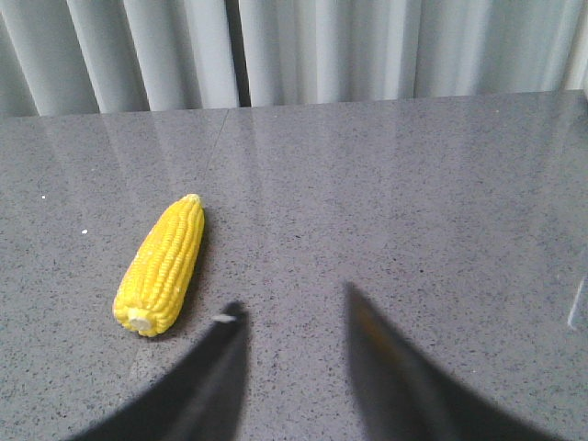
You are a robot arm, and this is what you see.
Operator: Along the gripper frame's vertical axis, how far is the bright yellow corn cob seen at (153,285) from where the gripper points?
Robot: down by 0.106 m
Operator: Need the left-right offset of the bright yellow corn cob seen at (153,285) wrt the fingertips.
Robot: left by 0.110 m
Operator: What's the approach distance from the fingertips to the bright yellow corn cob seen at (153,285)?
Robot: 0.208 m
